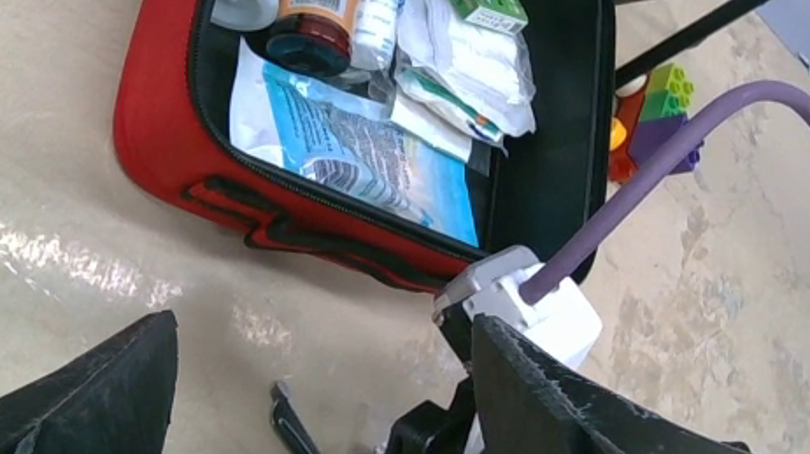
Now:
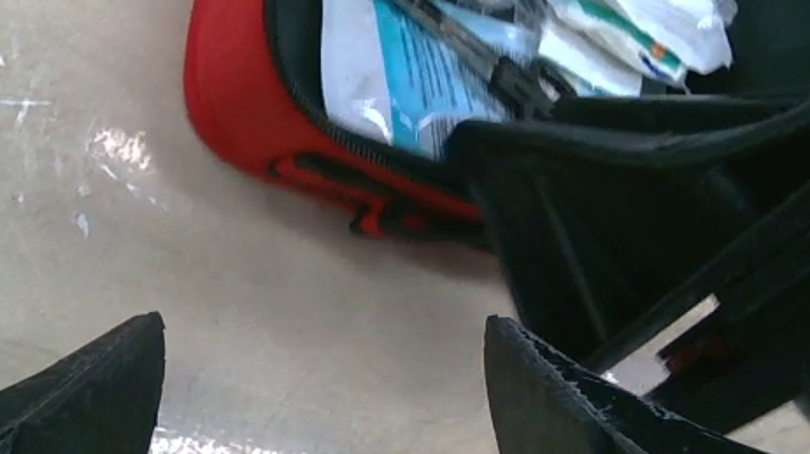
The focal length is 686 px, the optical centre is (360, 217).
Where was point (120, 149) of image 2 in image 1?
[21, 249]
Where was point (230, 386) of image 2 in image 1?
hidden
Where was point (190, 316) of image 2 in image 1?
hidden
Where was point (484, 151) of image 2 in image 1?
moved
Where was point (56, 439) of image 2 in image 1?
on the gripper
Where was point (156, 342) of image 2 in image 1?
on the gripper
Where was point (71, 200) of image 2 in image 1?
out of view
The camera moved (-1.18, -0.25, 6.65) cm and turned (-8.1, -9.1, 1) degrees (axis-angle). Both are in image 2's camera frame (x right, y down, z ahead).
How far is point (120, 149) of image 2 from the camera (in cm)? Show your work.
Match in image 1: (21, 249)
Lens distortion: small
With the camera's turn undone = (21, 249) rotated by (8.1, 9.1, -1) degrees = (147, 157)
Parallax in x = 147 - 120 = 27 px
Pixels from centre = 147 - 360 = -213 px
Depth = (focal length * move right - pixels from centre * move ahead) / parallax = (686 * (-1.18) - (-213) * 6.65) / 27 = (-809.48 - (-1416.45)) / 27 = 606.97 / 27 = 22.5 cm
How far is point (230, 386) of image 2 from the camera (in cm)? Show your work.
Match in image 1: hidden, so can't triangulate
Estimated depth ~ 25.2 cm
